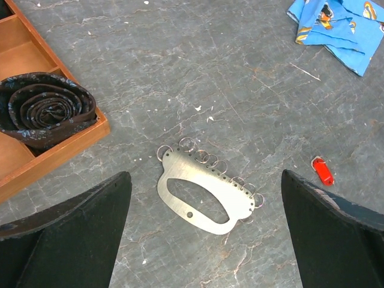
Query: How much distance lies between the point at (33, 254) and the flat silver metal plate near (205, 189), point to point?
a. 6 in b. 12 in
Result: b. 12 in
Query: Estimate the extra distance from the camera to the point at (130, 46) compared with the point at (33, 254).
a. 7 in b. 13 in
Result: b. 13 in
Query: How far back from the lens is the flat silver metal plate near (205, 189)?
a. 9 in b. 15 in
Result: b. 15 in
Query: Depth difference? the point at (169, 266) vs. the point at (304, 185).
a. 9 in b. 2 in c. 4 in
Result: a. 9 in
